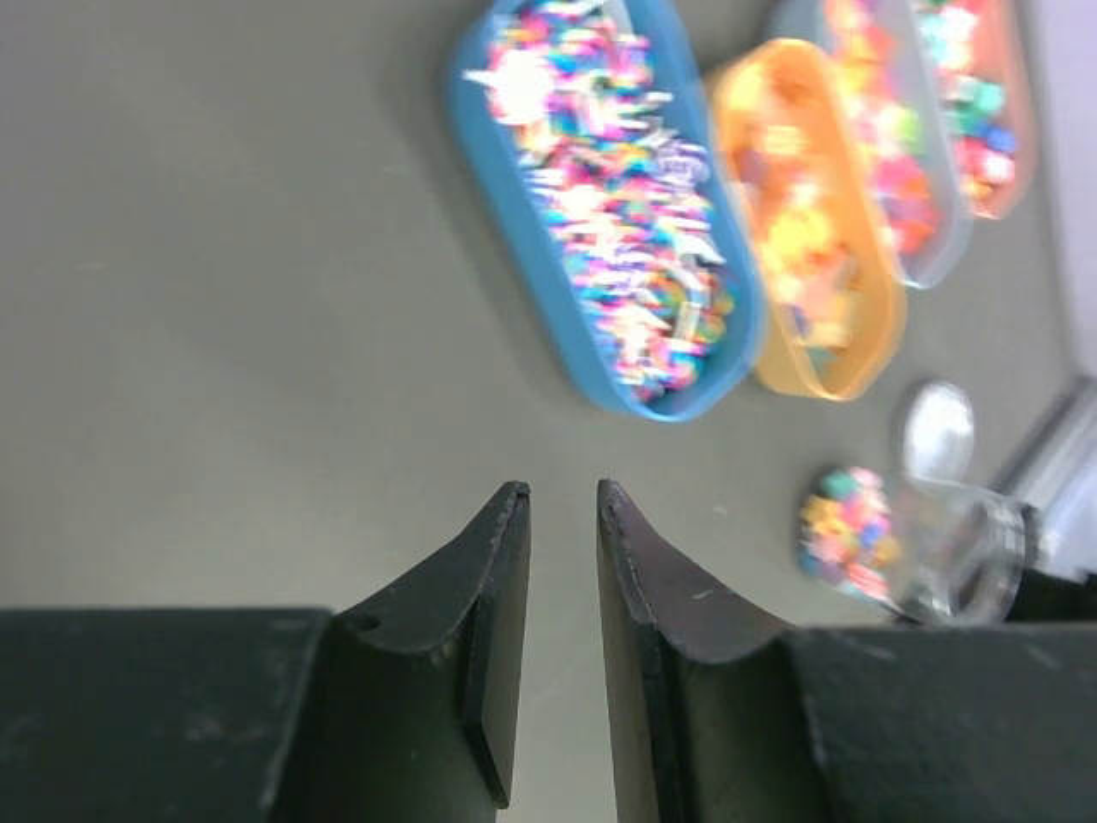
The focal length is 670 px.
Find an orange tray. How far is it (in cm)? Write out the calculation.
Location: (806, 232)
Opposite edges: (781, 38), (841, 400)
Span in pixels = √((841 - 781)² + (400 - 38)²) = 367 px
Real span ≈ 19.4 cm
Distance from the camera = focal length · real span / span in pixels = 670 · 19.4 / 367 = 35.4 cm
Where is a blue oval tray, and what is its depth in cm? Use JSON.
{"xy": [515, 206], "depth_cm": 26.8}
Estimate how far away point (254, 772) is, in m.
0.030
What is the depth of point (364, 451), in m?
0.268
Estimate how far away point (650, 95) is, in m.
0.299
